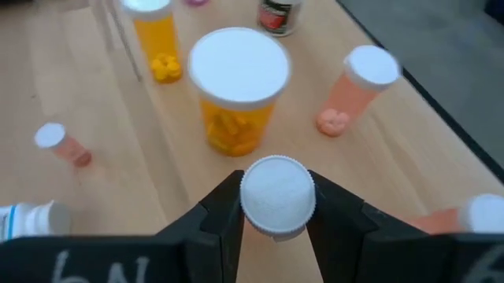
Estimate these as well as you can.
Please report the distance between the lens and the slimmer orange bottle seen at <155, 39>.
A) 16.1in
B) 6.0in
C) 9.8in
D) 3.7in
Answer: B)
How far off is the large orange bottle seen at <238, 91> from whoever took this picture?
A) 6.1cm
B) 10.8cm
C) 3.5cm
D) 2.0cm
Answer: B)
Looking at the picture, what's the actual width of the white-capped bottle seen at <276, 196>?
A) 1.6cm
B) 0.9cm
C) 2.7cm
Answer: C)
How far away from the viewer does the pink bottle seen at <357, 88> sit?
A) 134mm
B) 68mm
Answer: A)
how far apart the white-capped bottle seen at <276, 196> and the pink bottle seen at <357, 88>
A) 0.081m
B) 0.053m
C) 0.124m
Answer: A)
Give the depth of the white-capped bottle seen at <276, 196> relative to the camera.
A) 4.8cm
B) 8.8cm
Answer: B)
